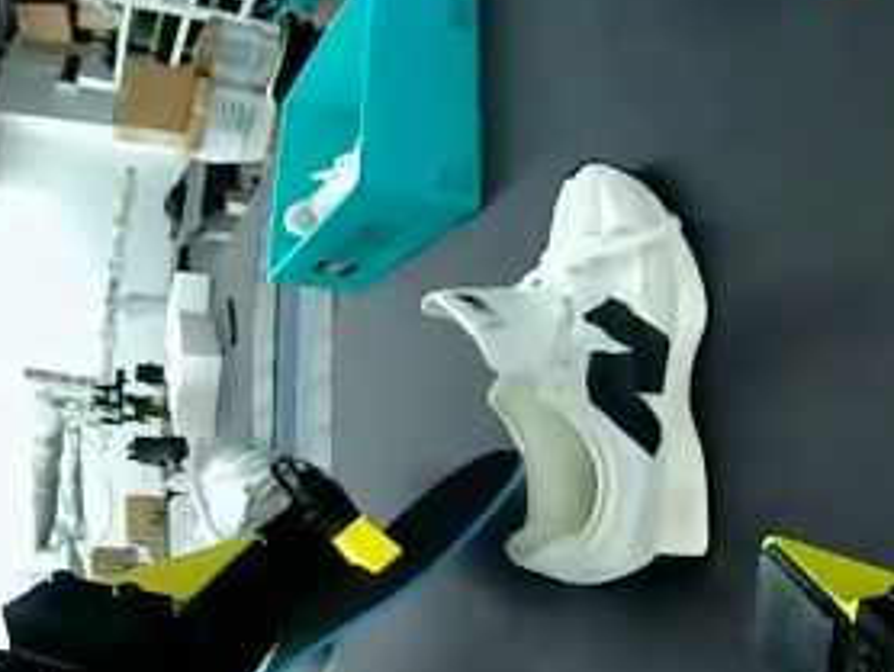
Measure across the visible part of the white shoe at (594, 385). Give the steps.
Physical span ≈ 20.9 cm
Endpoints: (547, 252), (655, 558)
Span in pixels = √((655 - 547)² + (558 - 252)²) = 324 px
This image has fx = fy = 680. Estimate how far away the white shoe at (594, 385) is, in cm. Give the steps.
Distance = focal length × physical span / span in pixels = 680 × 20.9 / 324 = 43.9 cm
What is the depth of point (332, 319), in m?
1.074
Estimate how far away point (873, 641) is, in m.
0.068
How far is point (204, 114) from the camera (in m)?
2.652
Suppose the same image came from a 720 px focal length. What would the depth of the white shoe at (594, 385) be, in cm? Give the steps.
Distance = focal length × physical span / span in pixels = 720 × 20.9 / 324 = 46.4 cm
